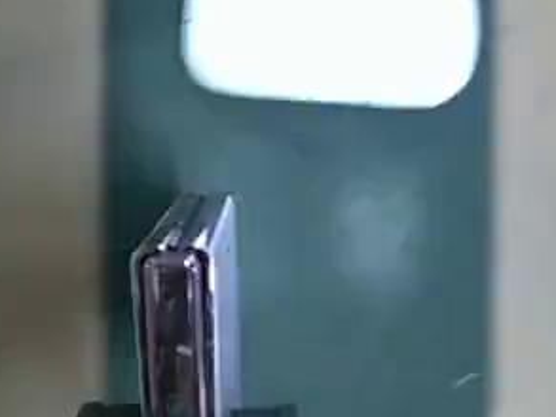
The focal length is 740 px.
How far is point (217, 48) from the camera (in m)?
0.28
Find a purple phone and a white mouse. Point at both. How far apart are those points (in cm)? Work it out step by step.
Purple phone: pixel (185, 359), depth ≈ 12.1 cm
White mouse: pixel (331, 25), depth ≈ 28.0 cm
Gap across the image ≈ 10.6 cm
Depth gap = 28.0 - 12.1 = 15.9 cm
Total distance = sqrt(gap across the image^2 + depth gap^2) = sqrt(10.6^2 + 15.9^2) = 19.1 cm
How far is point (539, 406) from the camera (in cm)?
31.8
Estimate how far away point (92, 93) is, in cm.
28.9
